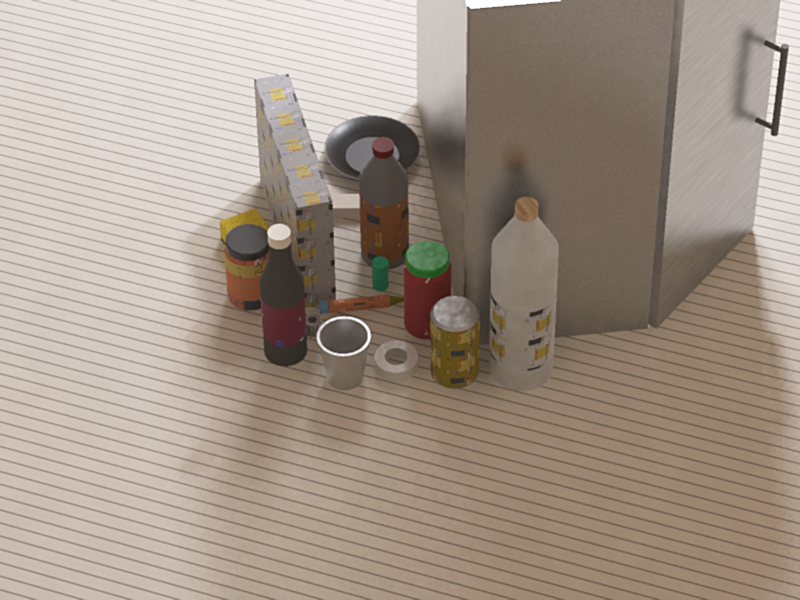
| the bottle at (283, 302) observed depth | 12.1 feet |
| range the bottle at (283, 302) to the jar at (245, 264) | 0.4 feet |
| lens-to-jar at (245, 264) distance | 12.4 feet |
| the point at (421, 319) depth from viewpoint | 12.4 feet |
| the point at (669, 493) distance from lens | 11.8 feet |
| the point at (114, 310) range from camera | 12.6 feet |
| sensor-to-point at (414, 550) distance | 11.6 feet |
| measured depth of the point at (499, 306) | 11.9 feet |
